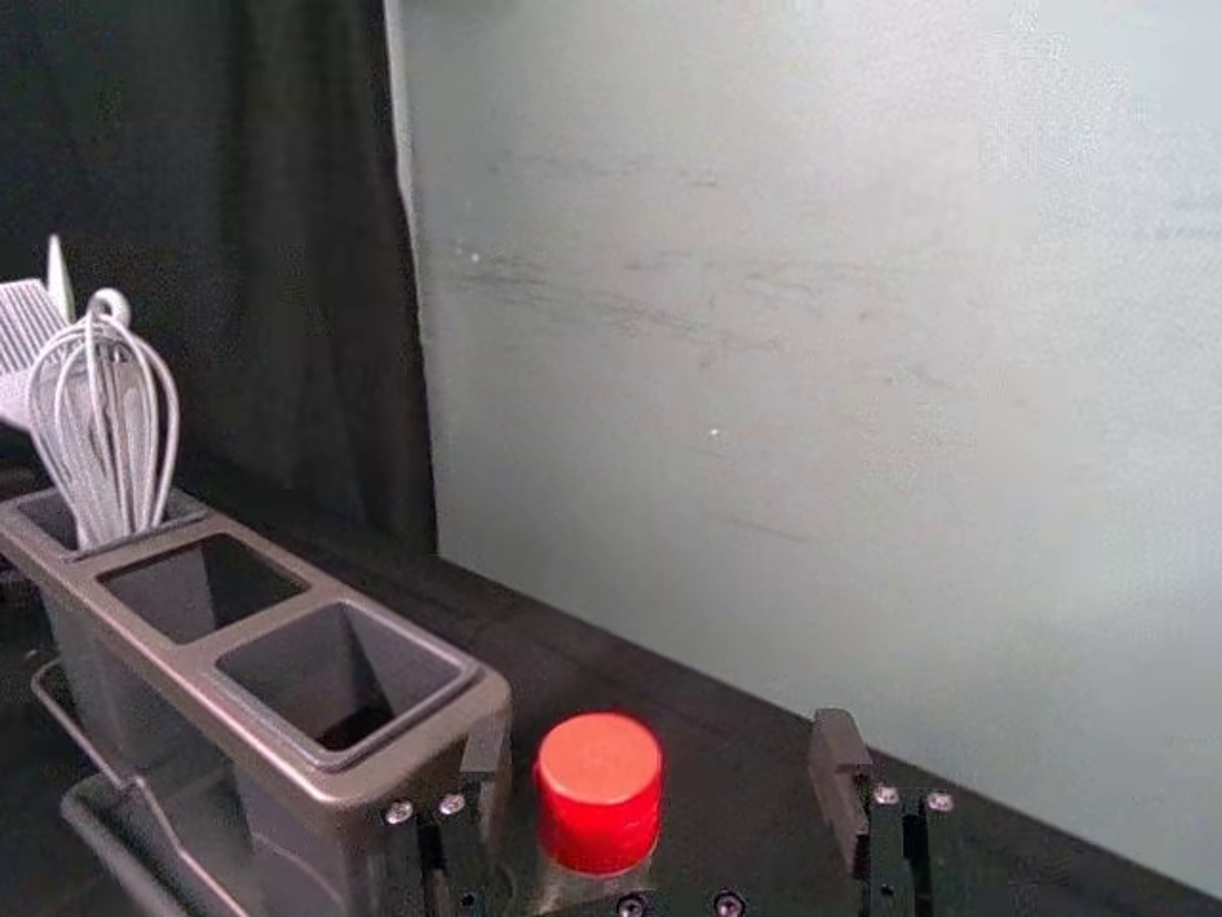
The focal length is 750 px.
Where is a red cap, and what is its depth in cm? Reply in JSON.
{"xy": [602, 791], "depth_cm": 16.6}
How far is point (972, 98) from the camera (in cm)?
55.0
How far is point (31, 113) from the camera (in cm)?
68.7
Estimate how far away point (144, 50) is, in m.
0.721
